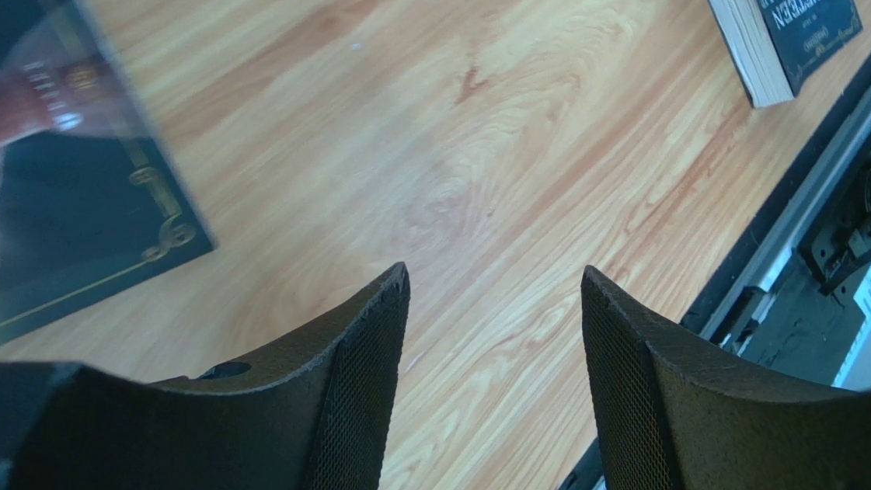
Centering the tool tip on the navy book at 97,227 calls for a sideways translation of 14.6 centimetres left.
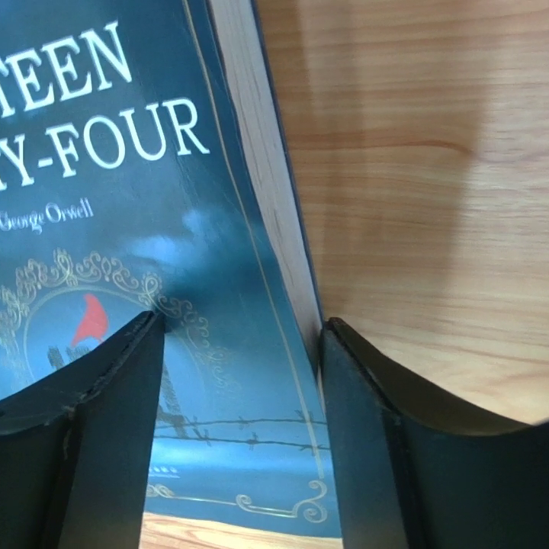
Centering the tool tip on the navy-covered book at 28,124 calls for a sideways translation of 5.7 centimetres left.
